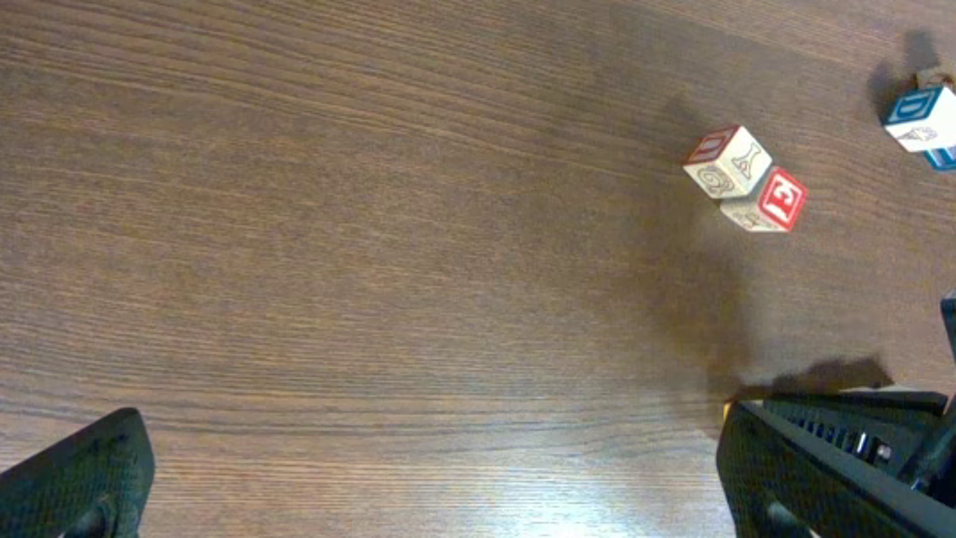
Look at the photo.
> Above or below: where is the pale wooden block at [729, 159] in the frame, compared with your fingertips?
above
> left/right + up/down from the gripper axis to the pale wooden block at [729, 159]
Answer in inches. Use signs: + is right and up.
(6.6, -1.5)
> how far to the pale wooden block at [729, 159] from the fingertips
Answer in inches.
12.0
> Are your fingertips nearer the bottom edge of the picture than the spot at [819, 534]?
nope
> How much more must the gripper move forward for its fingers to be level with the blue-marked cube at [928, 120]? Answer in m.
0.308
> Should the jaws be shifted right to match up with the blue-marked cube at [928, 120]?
yep
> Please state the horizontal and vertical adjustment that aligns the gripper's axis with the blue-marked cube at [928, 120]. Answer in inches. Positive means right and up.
(12.9, -1.2)
